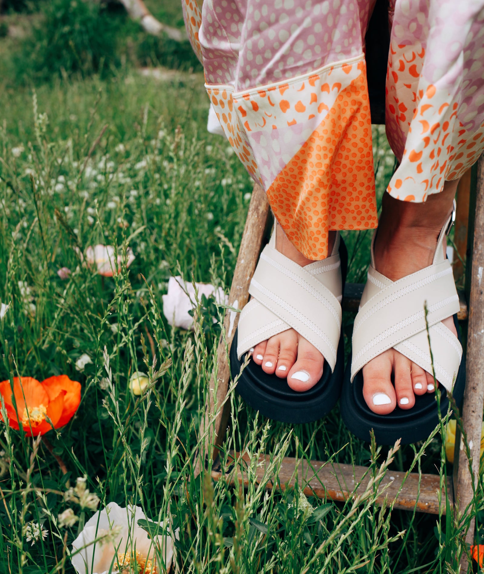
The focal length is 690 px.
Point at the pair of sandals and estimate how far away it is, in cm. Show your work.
Position in the image: (369, 338)
Endpoints: (238, 328), (461, 349)
Size in the image = √((461 − 238)² + (349 − 328)²) = 224 px
Real size ≈ 19.2 cm
Depth = focal length × real size ÷ size in the image = 690 × 19.2 ÷ 224 = 59.1 cm
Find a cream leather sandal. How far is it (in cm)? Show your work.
Position in the image: (410, 339)
Endpoints: (386, 442), (453, 212)
Size in the image = √((453 − 386)² + (442 − 212)²) = 240 px
Real size ≈ 20.3 cm
Depth = focal length × real size ÷ size in the image = 690 × 20.3 ÷ 240 = 58.4 cm
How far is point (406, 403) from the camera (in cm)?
55.6
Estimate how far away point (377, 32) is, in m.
0.603
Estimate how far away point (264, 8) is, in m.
0.499
